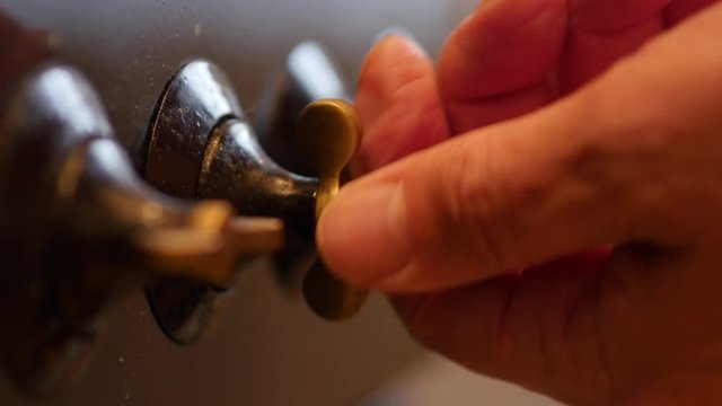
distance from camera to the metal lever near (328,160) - 26.2 centimetres
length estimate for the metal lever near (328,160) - 3.9 centimetres
